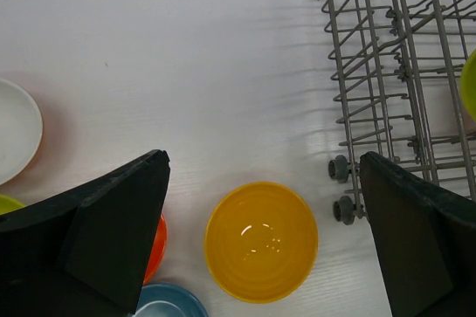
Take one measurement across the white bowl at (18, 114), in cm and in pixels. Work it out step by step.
Actual size ≈ 9.0 cm
Edges: (19, 86), (19, 172)
Apparent size = 172 − 86 = 86 px
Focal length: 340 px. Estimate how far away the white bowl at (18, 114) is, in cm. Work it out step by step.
Distance from the camera = focal length × actual size / apparent size = 340 × 9.0 / 86 = 35.6 cm
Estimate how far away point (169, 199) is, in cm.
40.4
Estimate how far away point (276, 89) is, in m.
0.47
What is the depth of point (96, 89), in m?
0.41
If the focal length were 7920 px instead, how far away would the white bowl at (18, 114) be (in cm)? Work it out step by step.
Distance from the camera = focal length × actual size / apparent size = 7920 × 9.0 / 86 = 828.8 cm
